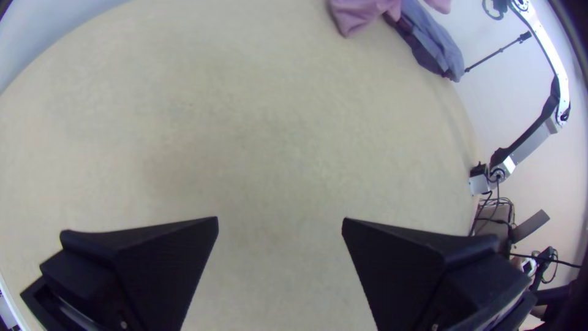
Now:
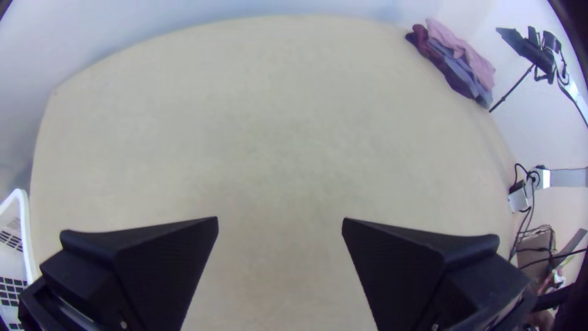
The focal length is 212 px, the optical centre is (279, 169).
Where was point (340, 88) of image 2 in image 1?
[295, 77]
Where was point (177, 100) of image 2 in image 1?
[100, 121]
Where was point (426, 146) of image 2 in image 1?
[390, 141]
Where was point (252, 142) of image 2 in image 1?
[191, 171]
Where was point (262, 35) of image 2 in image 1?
[200, 10]
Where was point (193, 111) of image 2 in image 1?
[119, 135]
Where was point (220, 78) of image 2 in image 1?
[146, 80]
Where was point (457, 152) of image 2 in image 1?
[421, 141]
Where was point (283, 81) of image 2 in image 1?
[225, 75]
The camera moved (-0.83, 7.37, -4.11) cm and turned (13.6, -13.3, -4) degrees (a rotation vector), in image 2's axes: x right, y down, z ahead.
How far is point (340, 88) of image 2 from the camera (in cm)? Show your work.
In image 1: (295, 77)
Lens distortion: too large to triangulate
Depth ~ 30.4 cm
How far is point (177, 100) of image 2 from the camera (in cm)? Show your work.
In image 1: (100, 121)
Lens distortion: too large to triangulate
Depth ~ 24.9 cm
